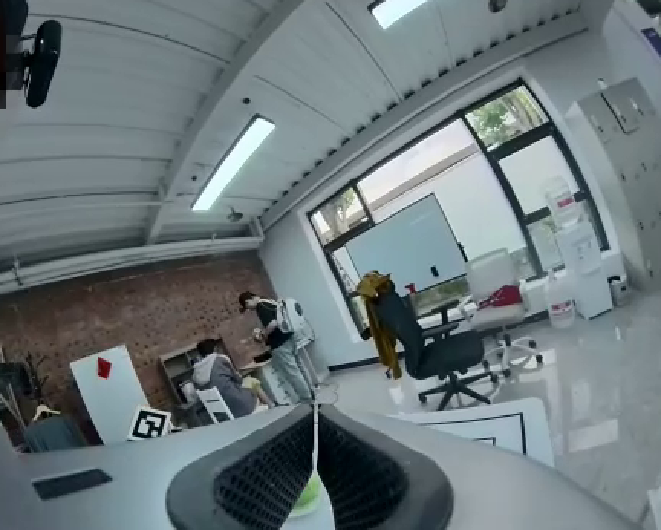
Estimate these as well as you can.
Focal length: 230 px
Q: Looking at this photo, what's the depth of the point at [147, 389]?
A: 6.1 ft
Q: Looking at this photo, what's the depth of the point at [485, 353]?
A: 6.5 ft
Q: Looking at this photo, what's the depth of the point at [407, 319]?
A: 5.8 ft
Q: Looking at this photo, what's the depth of the point at [126, 287]?
A: 7.1 ft
Q: Looking at this photo, what's the depth of the point at [462, 394]?
A: 5.2 ft
